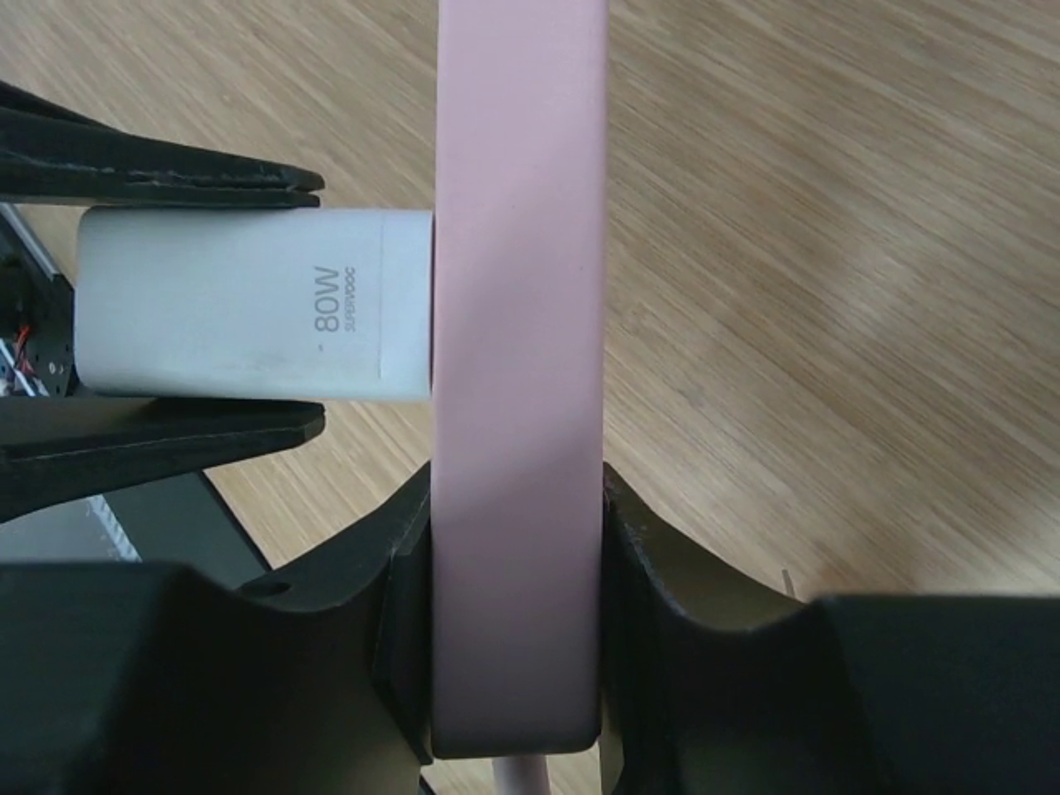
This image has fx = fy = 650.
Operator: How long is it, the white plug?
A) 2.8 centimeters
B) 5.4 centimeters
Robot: B
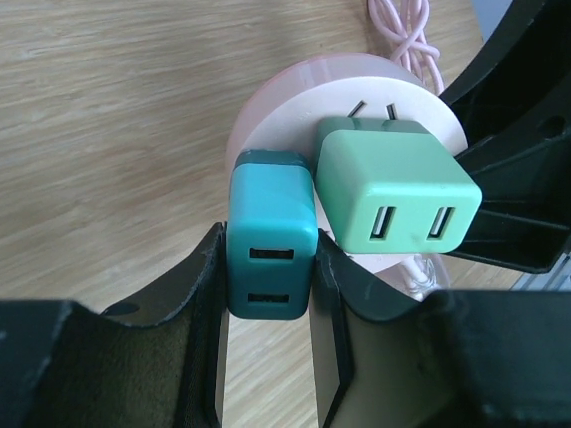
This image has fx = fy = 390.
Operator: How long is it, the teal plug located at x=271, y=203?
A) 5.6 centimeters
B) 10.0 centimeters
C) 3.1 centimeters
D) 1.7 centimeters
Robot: A
